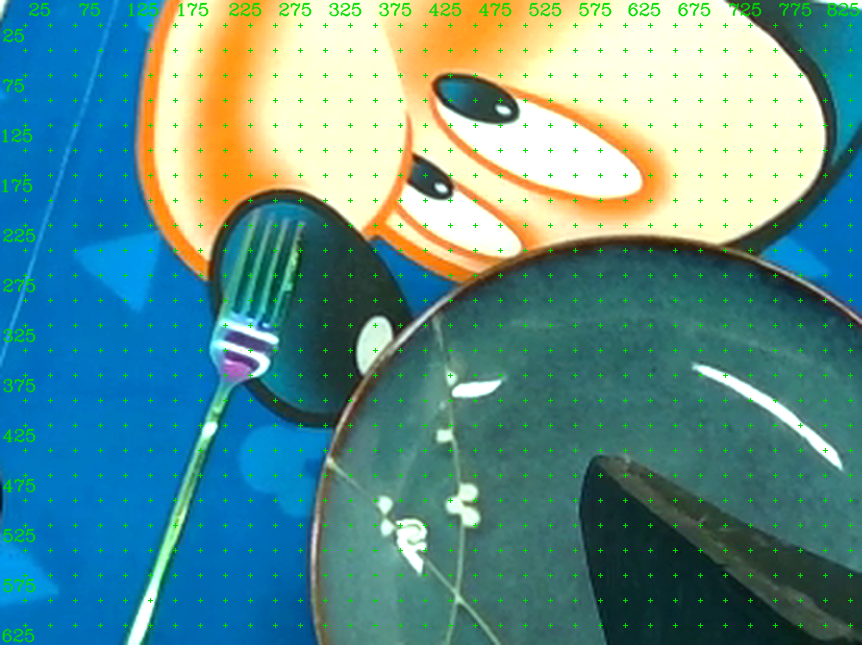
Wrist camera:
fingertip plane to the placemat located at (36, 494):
10.5 centimetres
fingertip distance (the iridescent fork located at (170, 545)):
21.0 centimetres
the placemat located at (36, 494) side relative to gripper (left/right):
left
